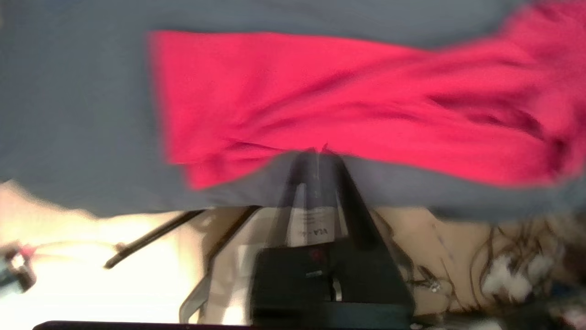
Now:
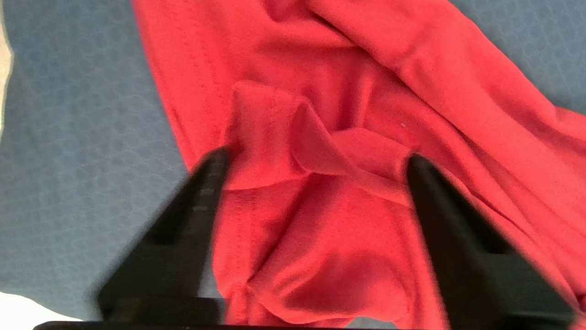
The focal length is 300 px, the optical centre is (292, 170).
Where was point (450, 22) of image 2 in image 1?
out of view
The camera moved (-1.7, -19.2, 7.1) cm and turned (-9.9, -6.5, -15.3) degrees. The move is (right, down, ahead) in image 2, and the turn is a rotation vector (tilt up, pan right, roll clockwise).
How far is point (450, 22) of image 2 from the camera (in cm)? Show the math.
Same point in image 1: out of view, so can't triangulate
Depth by eye ≈ 13.5 cm
